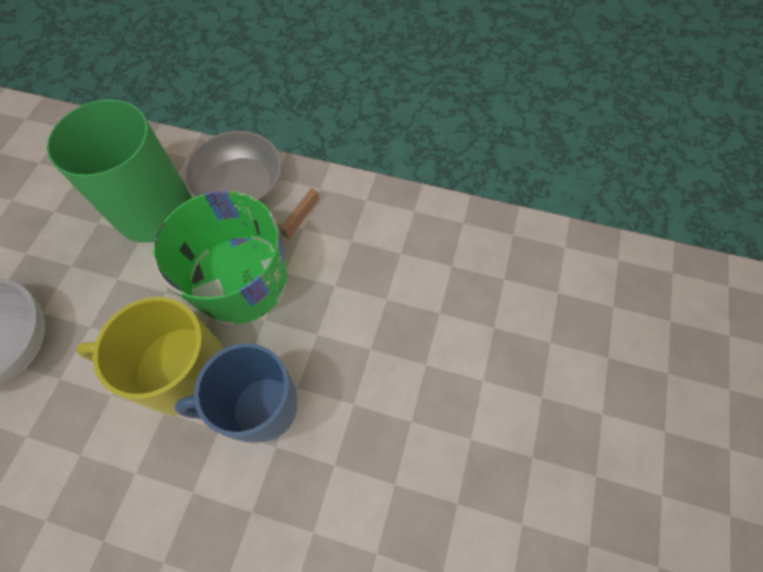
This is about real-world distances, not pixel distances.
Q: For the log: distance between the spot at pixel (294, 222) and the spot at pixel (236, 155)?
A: approx. 13.2 cm
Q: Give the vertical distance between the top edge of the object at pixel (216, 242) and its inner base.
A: approx. 8.0 cm
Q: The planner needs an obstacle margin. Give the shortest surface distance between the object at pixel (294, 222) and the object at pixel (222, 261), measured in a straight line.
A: approx. 1.6 cm
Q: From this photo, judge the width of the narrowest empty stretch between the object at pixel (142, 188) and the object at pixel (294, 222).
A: approx. 11.7 cm
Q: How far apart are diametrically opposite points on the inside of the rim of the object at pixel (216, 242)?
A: approx. 11.6 cm
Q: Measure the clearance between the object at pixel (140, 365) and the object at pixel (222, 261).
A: approx. 0.7 cm
